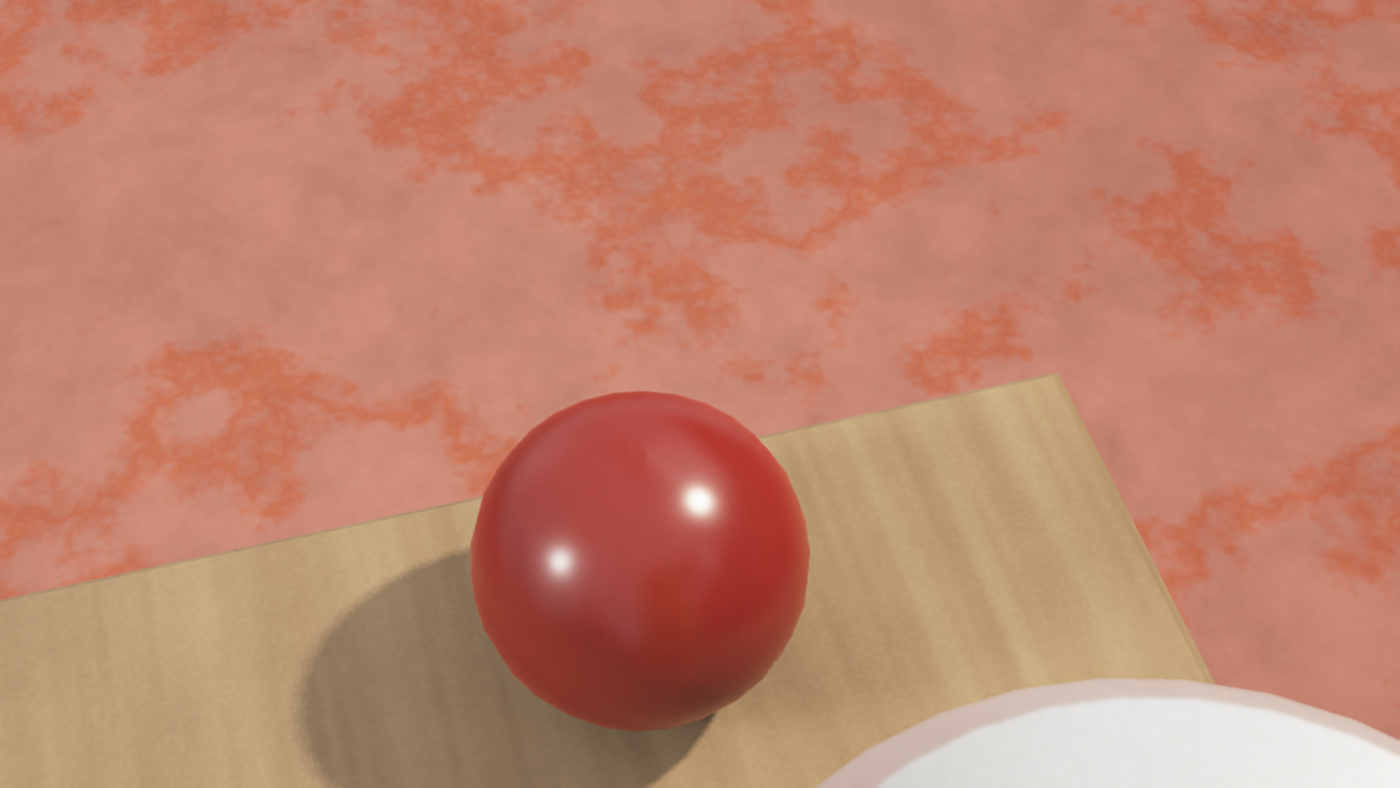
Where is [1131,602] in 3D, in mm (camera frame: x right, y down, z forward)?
(59, 29, 290)

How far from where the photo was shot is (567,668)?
252 mm

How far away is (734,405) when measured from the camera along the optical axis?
132.1cm

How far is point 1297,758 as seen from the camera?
13.6cm

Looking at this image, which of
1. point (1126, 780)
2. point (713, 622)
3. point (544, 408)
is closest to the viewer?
point (1126, 780)

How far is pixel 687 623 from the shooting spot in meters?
0.25

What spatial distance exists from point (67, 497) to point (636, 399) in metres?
1.08

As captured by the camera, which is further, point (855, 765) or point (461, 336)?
point (461, 336)

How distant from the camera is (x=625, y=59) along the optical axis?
5.010ft

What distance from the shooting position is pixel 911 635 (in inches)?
11.28

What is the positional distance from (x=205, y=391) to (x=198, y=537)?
11.3cm

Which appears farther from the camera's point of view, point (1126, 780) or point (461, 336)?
point (461, 336)

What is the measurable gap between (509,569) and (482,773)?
1.36 inches

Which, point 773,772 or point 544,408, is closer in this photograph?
point 773,772

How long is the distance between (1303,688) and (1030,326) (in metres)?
0.30

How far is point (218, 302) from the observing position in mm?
1374

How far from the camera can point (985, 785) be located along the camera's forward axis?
134 millimetres

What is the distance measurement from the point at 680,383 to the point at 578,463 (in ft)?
3.54

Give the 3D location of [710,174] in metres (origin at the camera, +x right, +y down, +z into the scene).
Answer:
(0.007, -0.150, 1.452)

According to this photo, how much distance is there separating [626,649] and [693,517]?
1.7cm

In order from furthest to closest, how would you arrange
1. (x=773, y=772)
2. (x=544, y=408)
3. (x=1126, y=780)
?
(x=544, y=408), (x=773, y=772), (x=1126, y=780)

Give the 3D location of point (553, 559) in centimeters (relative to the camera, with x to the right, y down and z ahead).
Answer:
(-1.7, 1.9, 24.9)

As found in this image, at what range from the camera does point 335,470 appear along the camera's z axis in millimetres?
1287
